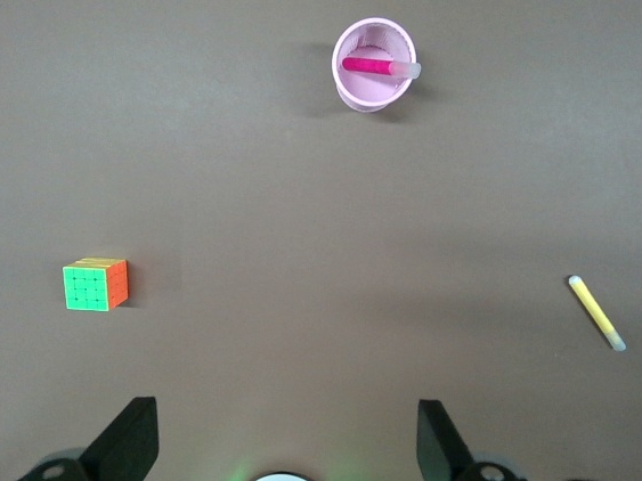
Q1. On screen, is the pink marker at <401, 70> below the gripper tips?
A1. no

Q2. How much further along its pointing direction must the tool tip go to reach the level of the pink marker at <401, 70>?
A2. ~32.8 centimeters

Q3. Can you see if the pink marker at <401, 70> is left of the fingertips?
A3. no

